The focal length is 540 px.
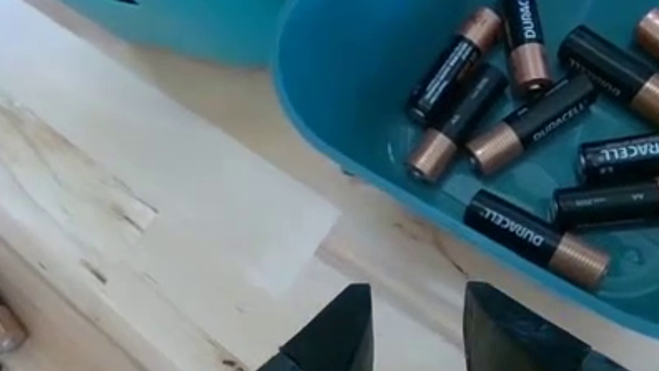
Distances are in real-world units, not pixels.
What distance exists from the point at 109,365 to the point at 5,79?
165mm

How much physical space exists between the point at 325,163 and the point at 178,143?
0.230ft

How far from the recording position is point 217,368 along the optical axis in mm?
207

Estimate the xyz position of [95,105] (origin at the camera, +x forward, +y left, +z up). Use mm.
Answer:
(268, 111, 38)

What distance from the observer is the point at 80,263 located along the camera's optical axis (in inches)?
9.46

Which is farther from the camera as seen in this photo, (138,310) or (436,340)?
(138,310)

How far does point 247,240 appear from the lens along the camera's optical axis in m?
0.221

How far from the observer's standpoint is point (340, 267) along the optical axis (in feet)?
0.676

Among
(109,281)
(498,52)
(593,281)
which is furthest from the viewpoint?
(109,281)

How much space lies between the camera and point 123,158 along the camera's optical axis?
0.828ft

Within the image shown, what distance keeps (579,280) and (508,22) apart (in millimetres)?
101

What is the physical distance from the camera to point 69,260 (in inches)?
9.55

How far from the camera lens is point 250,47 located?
0.737 ft

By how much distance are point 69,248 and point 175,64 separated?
0.097 metres

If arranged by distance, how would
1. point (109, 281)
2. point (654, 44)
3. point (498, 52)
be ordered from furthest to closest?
point (109, 281), point (498, 52), point (654, 44)

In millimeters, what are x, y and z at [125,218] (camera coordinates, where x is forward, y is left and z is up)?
(241, 89, -15)

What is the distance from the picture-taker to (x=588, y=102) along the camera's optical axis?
189 millimetres

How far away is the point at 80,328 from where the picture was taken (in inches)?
9.03

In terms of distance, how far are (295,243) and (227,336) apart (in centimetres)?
4.5

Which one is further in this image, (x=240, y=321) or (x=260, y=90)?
(x=260, y=90)

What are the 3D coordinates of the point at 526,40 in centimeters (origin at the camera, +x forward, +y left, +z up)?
(19.8, -7.3, 5.3)

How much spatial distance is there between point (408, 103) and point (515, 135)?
0.139ft

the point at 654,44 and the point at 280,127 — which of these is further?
the point at 280,127
